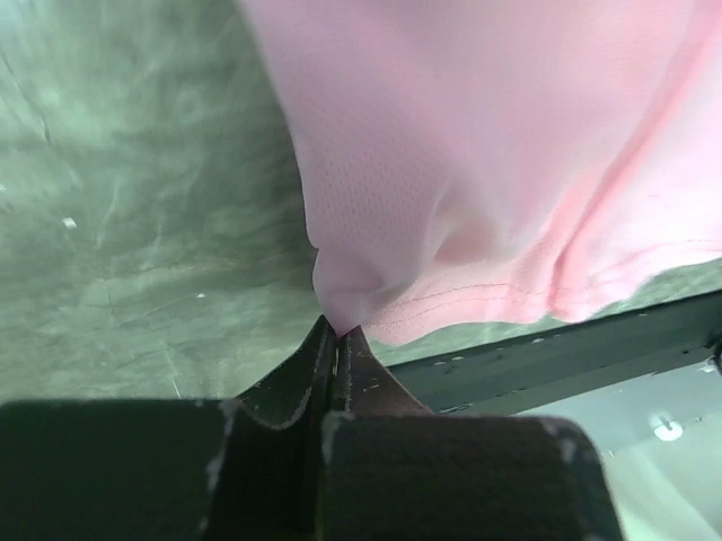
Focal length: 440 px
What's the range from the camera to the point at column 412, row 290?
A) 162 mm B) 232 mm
A
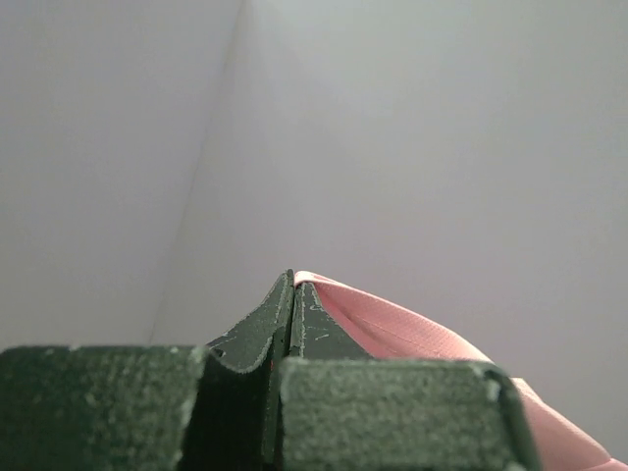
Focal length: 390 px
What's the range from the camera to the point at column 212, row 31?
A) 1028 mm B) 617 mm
B
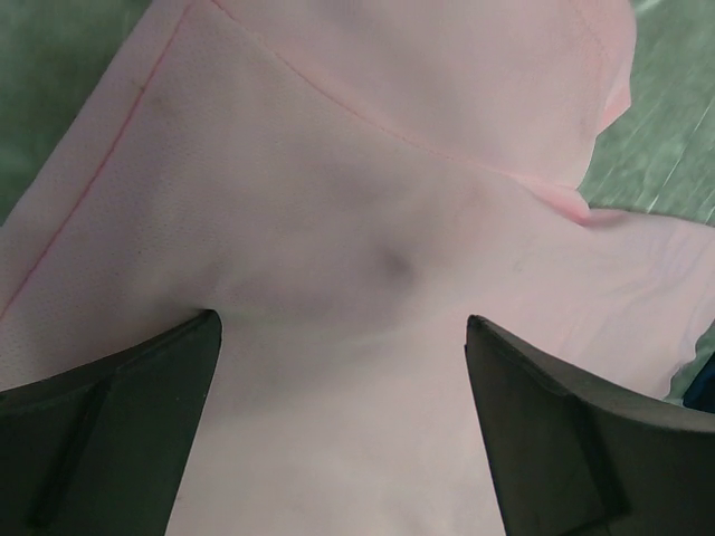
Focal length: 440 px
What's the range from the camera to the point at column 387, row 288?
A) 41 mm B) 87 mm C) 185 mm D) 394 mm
C
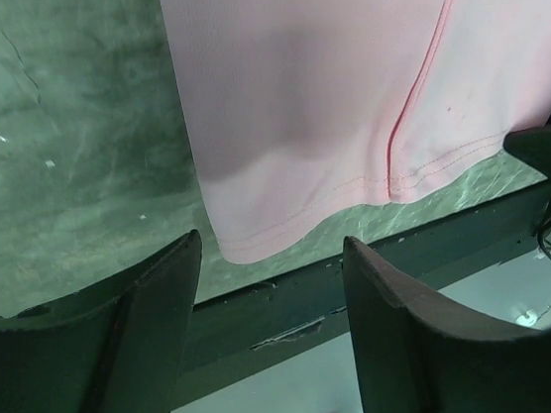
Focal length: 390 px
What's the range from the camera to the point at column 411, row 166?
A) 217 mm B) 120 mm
A
